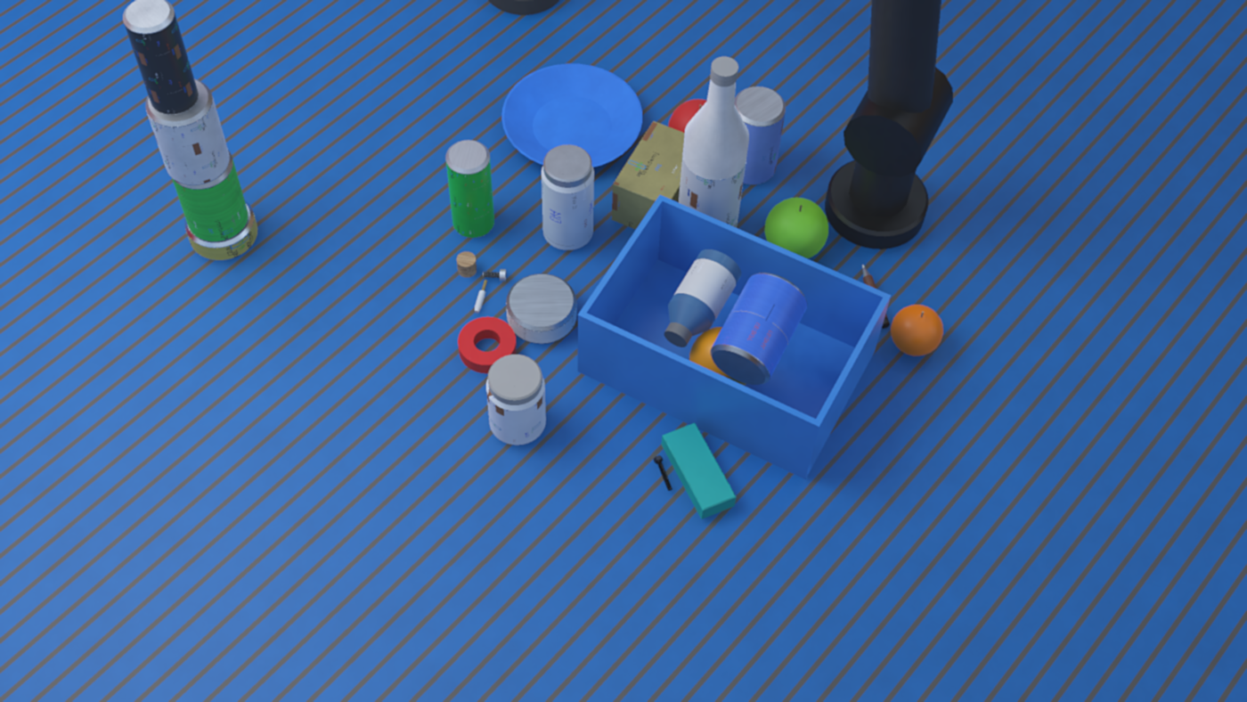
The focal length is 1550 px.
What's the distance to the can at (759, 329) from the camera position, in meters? 1.71 m
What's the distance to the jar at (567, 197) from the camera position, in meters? 1.85 m
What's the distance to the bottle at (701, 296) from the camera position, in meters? 1.78 m
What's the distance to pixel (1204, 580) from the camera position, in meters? 1.72 m
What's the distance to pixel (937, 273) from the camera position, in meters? 1.94 m
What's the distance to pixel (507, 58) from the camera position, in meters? 2.13 m
